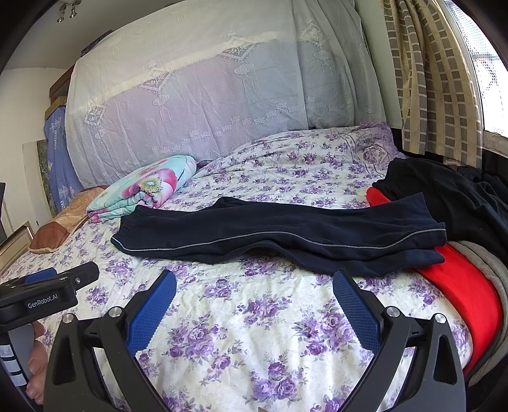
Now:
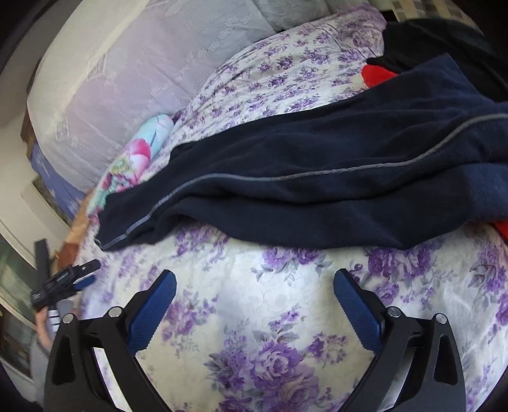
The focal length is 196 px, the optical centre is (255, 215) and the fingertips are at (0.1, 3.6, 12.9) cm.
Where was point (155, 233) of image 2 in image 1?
[217, 256]
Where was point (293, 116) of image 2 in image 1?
[320, 211]
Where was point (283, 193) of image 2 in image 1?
[326, 252]
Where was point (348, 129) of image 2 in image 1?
[355, 228]
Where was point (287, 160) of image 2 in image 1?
[322, 236]
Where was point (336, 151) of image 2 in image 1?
[348, 238]
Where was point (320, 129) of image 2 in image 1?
[339, 224]
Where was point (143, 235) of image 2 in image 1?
[198, 255]
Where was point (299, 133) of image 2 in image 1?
[328, 224]
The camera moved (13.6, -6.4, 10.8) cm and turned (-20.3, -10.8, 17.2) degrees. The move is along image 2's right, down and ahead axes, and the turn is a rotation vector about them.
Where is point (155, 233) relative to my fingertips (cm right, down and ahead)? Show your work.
In image 1: (217, 256)
Lens distortion: too large to triangulate
Estimated depth: about 23.1 cm
Right of the camera: about -13.0 cm
Down from the camera: about 2.4 cm
From the fingertips = (right, down, depth) - fingertips = (-13.0, 2.4, 23.1) - (0.1, 3.6, 12.9) = (-13.1, -1.2, 10.2) cm
Between the fingers? no
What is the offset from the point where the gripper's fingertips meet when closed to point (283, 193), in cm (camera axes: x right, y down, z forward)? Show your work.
In image 1: (326, 252)
Lens distortion: too large to triangulate
Estimated depth: about 14.5 cm
Right of the camera = (x - centre x) * depth / focal length = (283 - 255) * 14.5 / 196 = 2.1 cm
Down from the camera = (y - centre y) * depth / focal length = (193 - 215) * 14.5 / 196 = -1.6 cm
From the fingertips = (right, down, depth) - fingertips = (2.1, -1.6, 14.5) - (0.1, 3.6, 12.9) = (2.0, -5.2, 1.6) cm
Between the fingers? no
